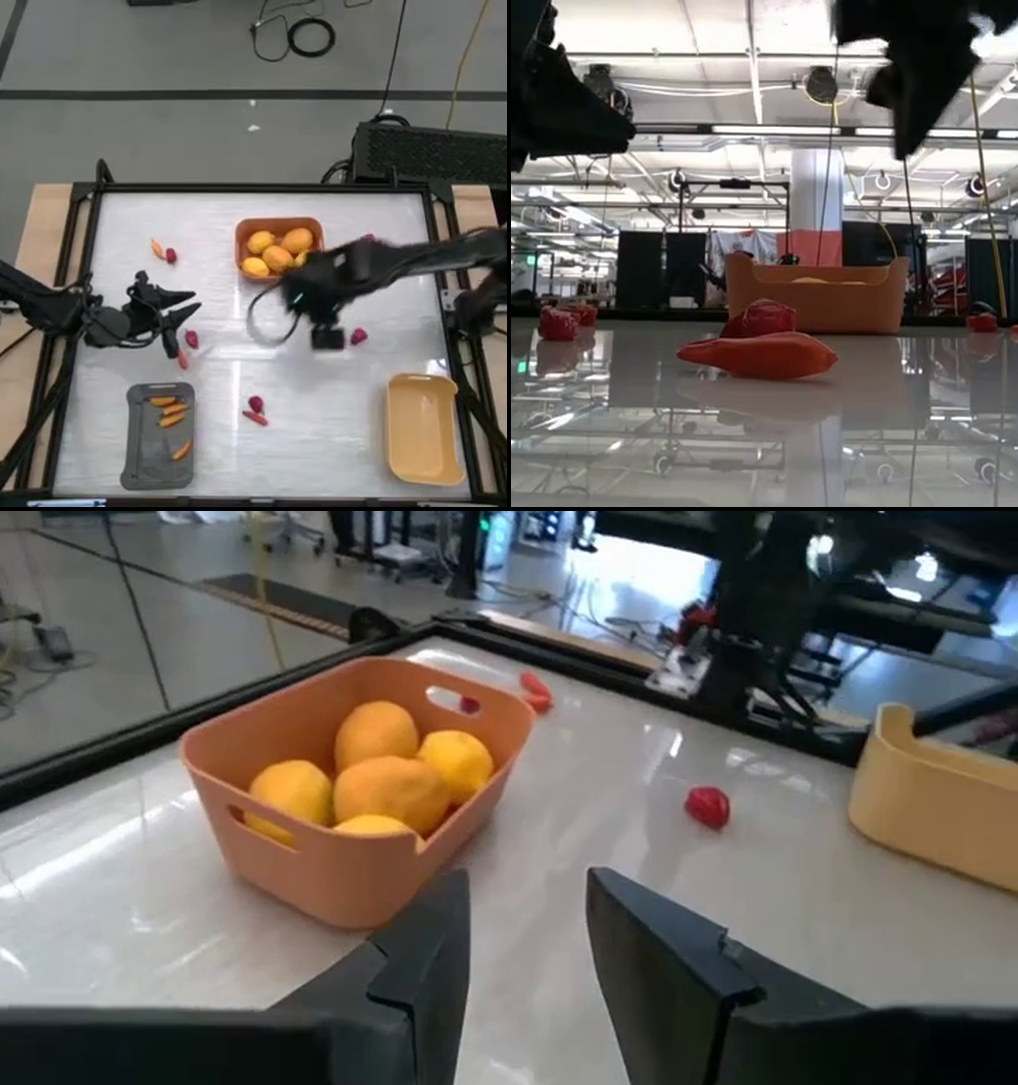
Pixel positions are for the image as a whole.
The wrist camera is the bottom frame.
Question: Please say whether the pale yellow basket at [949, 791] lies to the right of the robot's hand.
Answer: Yes.

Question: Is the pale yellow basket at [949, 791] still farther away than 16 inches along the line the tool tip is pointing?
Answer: No.

